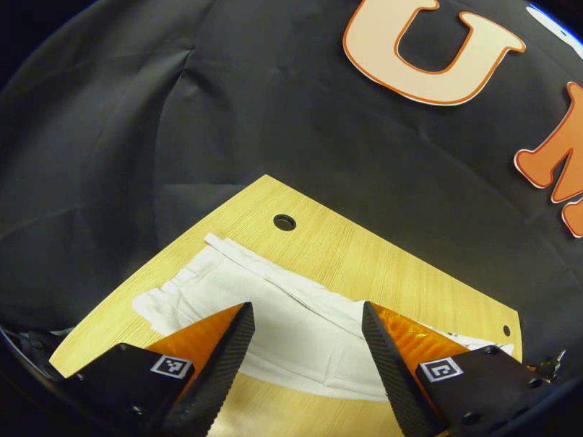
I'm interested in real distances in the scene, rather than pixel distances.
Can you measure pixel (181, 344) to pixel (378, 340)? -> 106 mm
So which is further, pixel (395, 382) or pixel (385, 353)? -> pixel (385, 353)
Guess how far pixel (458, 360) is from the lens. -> 59 mm
